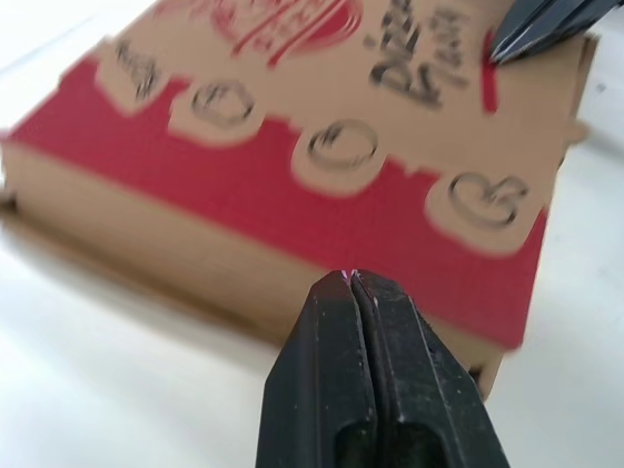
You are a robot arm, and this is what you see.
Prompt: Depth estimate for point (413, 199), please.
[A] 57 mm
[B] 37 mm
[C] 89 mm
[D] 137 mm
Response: [D] 137 mm

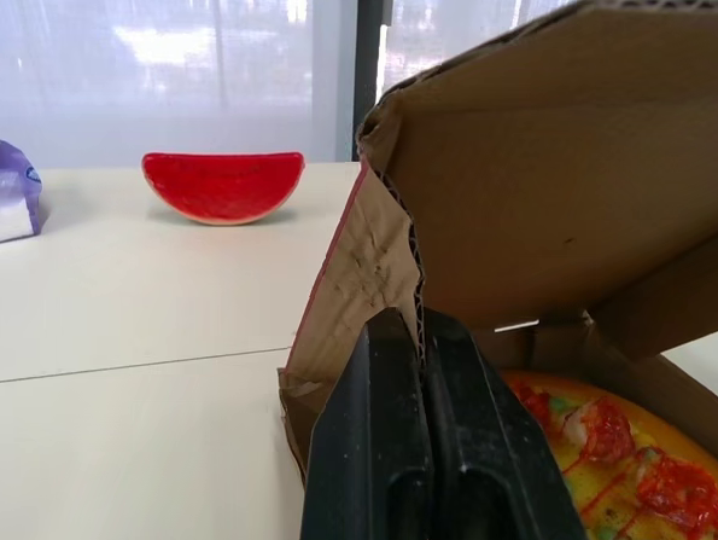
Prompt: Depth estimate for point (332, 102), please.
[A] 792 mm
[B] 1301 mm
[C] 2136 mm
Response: [A] 792 mm

